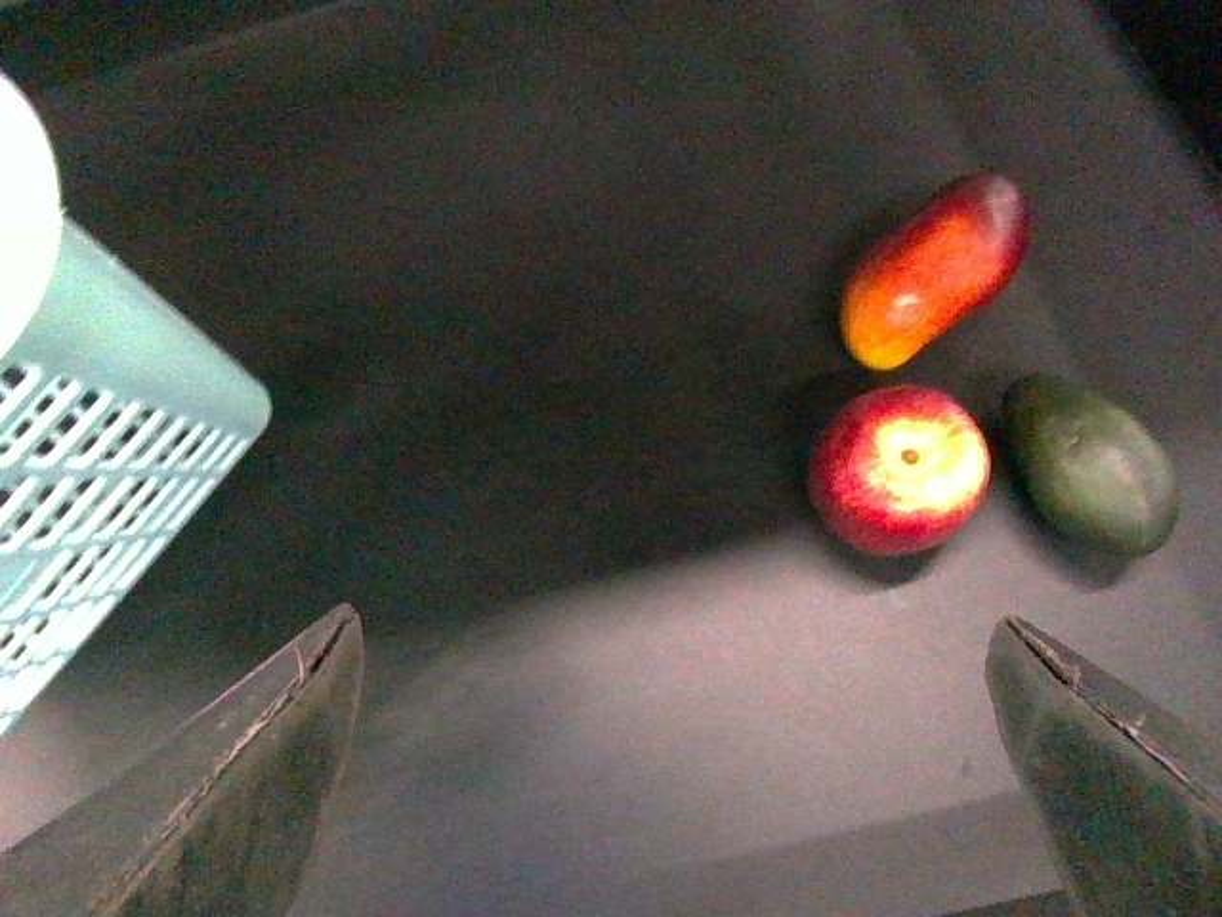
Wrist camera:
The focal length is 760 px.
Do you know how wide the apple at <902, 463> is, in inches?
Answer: 3.1 inches.
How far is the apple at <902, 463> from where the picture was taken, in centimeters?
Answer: 33.3 centimeters.
